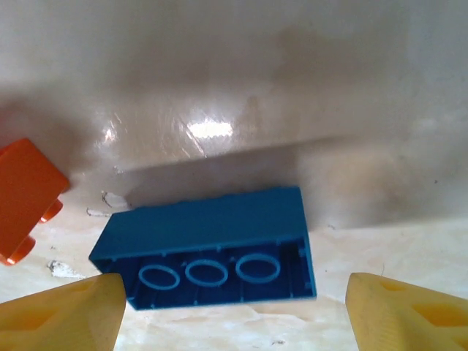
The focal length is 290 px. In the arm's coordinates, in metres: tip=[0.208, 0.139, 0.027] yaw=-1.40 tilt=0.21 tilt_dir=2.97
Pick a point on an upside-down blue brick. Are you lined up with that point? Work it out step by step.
Upside-down blue brick: at (212, 248)
Where the gripper would land: (236, 287)
Error right in the picture ≈ -0.006 m
Error up in the picture ≈ 0.016 m
Picture right, in the arm's axes = (cos(yaw), sin(yaw)) = (cos(-1.40), sin(-1.40)) = (0.170, -0.985)
Picture up, in the arm's axes = (-sin(yaw), cos(yaw)) = (0.985, 0.170)
Move = error right × picture right + error up × picture up = -0.006 × (0.170, -0.985) + 0.016 × (0.985, 0.170) = (0.015, 0.009) m
Target = tip + move = (0.208, 0.139) + (0.015, 0.009) = (0.223, 0.148) m
Length of the move = √(0.015² + 0.009²) = 0.017 m
Lined up (within 0.02 m)? 0.017 < 0.02, so yes
